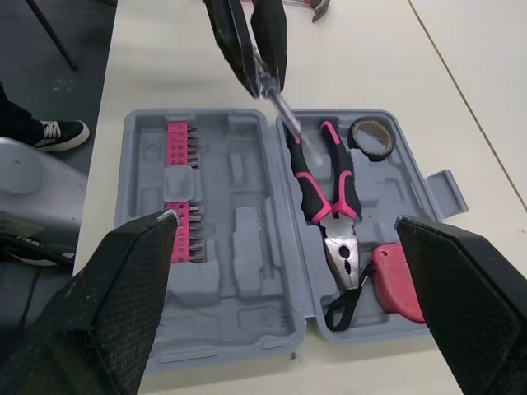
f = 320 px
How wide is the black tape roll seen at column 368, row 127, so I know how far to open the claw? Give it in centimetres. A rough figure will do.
I'd put it at 4 cm.

